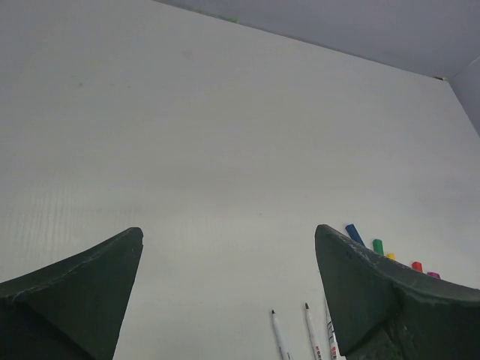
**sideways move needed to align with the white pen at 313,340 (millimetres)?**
right 87 millimetres

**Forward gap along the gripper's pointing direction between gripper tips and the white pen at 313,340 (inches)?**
roughly 0.2 inches

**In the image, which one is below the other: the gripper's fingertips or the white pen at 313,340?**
the white pen at 313,340

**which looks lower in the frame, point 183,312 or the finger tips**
point 183,312

